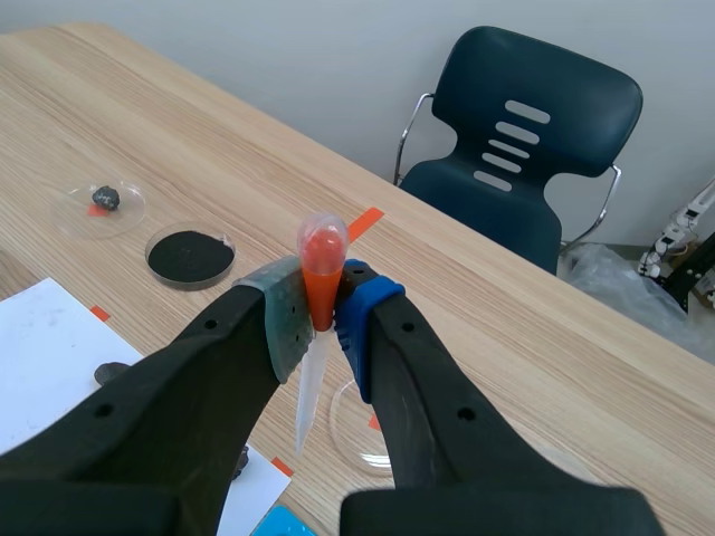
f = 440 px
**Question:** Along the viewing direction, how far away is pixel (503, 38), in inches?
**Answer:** 37.4 in or so.

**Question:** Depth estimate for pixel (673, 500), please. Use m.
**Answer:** About 0.384 m from the camera.

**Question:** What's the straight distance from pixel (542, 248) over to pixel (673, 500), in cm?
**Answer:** ~72.5 cm

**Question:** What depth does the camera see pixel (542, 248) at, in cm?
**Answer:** Roughly 104.7 cm.

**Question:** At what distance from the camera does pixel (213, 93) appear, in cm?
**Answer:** I'd say 68.0 cm.

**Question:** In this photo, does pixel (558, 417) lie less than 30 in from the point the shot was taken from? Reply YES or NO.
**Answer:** YES

